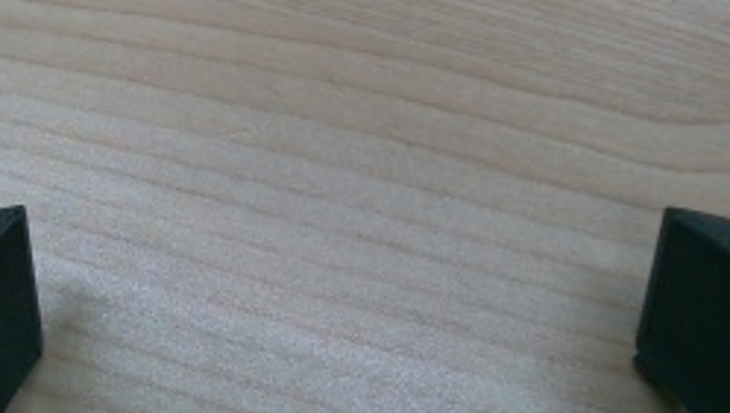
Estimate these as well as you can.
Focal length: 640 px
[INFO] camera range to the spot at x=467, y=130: 4.5 inches
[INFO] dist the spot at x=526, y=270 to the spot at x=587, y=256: 0.4 inches
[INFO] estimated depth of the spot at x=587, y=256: 4.2 inches
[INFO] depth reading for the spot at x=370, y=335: 3.8 inches
